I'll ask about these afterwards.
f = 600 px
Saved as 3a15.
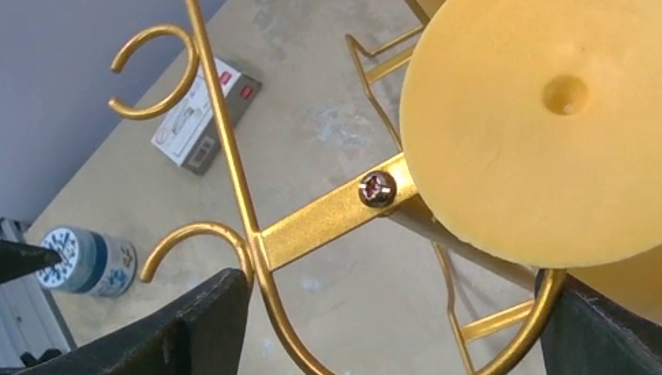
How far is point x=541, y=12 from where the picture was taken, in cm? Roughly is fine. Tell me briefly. Somewhere near 12 centimetres.
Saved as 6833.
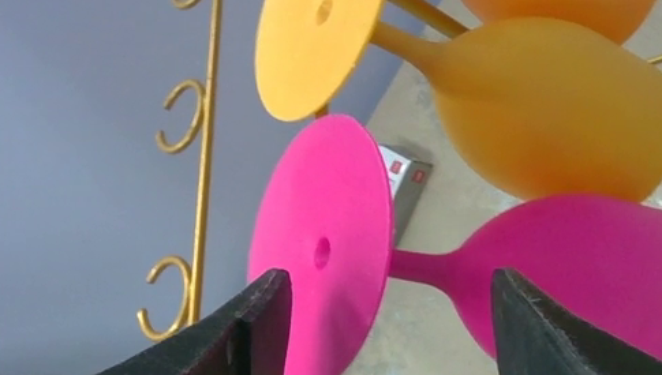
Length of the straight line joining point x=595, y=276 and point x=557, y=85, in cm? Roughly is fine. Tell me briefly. Somewhere around 7 centimetres.
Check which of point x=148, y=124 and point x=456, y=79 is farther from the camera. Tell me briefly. Point x=148, y=124, I'd say.
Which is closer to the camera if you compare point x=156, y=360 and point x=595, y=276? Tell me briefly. I'd say point x=156, y=360.
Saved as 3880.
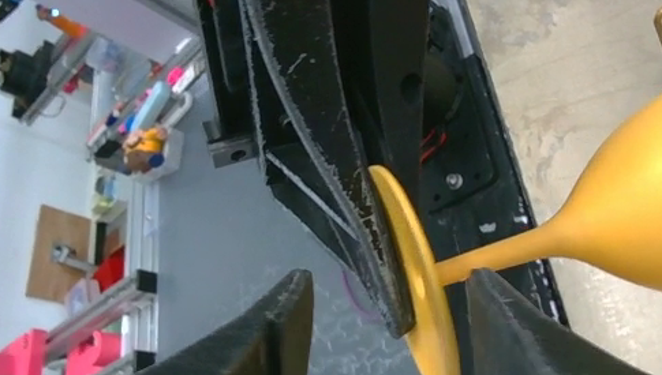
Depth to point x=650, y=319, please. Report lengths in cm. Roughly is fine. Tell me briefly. Its depth is about 35 centimetres.
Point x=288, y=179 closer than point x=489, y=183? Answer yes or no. Yes.
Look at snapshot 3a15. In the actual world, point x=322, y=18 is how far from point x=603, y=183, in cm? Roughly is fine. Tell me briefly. They're about 54 centimetres apart.
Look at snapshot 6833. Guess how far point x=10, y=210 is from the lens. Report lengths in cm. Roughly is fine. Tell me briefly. Close to 60 centimetres.
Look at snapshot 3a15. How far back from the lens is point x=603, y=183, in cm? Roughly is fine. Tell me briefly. Around 10 centimetres.
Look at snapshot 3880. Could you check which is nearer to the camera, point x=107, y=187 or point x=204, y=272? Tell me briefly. Point x=204, y=272 is nearer.
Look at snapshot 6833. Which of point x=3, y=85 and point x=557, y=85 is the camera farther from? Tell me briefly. My answer is point x=3, y=85.
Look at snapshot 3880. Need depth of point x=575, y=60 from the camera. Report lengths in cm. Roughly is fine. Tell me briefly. Depth: 45 centimetres.
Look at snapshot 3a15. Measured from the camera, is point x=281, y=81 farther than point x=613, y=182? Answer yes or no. Yes.
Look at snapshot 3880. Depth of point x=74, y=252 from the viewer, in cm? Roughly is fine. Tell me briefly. Its depth is about 277 centimetres.
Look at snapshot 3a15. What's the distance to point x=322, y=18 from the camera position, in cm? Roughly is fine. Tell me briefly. Approximately 61 centimetres.
